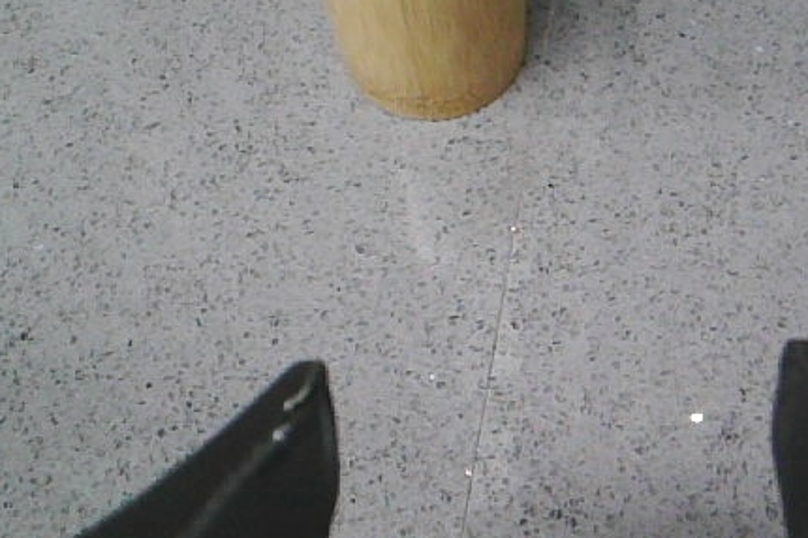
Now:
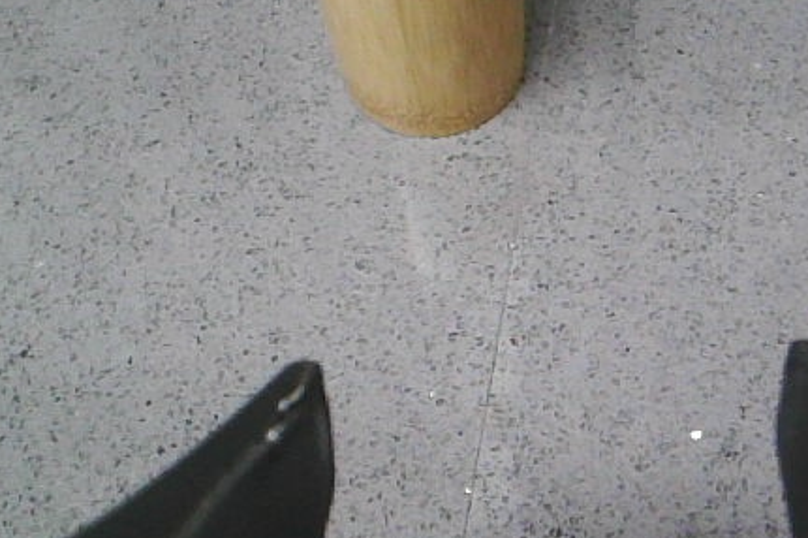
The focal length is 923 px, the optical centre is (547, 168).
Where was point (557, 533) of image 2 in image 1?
[557, 515]
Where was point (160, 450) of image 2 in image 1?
[161, 432]
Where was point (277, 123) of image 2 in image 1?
[276, 106]
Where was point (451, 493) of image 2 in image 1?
[452, 475]
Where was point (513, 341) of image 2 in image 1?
[514, 324]
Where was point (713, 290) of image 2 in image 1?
[714, 274]
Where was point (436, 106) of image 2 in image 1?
[437, 89]
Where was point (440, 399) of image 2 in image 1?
[441, 382]
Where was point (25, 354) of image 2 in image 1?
[24, 337]
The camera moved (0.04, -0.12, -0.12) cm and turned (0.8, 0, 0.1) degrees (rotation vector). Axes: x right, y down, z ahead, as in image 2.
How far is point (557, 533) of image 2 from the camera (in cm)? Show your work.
Match in image 1: (557, 515)
Lens distortion: small
Corrected for the turn = (557, 515) rotated by (-0.8, 0, -0.1) degrees = (558, 530)
Parallax in y = 530 - 533 = -3 px, too small to triangulate
Depth ≈ 29.7 cm
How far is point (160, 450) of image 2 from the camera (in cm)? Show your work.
Match in image 1: (161, 432)
Lens distortion: small
Corrected for the turn = (161, 432) rotated by (-0.8, 0, -0.1) degrees = (160, 447)
Parallax in y = 447 - 450 = -3 px, too small to triangulate
Depth ≈ 31.0 cm
